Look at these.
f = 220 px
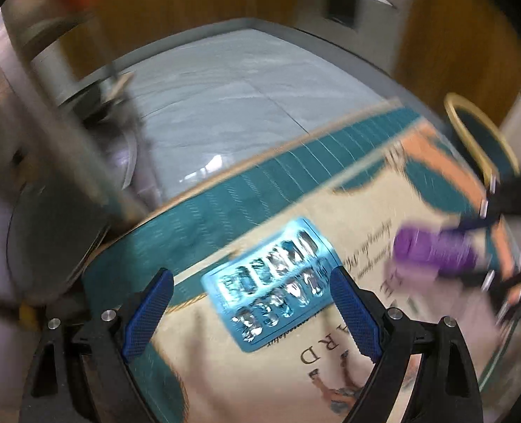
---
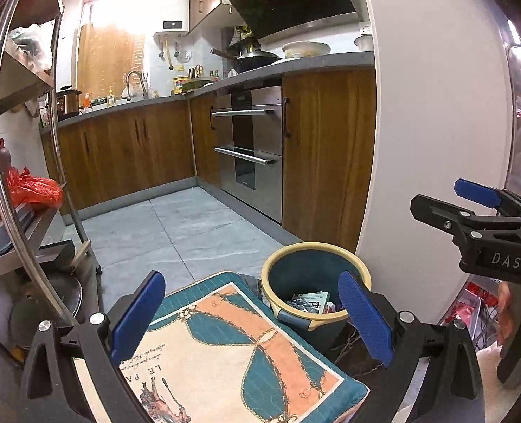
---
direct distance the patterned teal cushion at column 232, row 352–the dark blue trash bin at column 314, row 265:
14 inches.
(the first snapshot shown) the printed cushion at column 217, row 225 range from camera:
7 inches.
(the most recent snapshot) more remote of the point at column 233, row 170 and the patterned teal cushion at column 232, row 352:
The point at column 233, row 170.
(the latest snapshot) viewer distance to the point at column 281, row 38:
49 inches.
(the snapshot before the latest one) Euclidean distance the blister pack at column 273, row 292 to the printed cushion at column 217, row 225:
3 inches.
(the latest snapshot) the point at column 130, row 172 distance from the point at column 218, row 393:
63 inches.
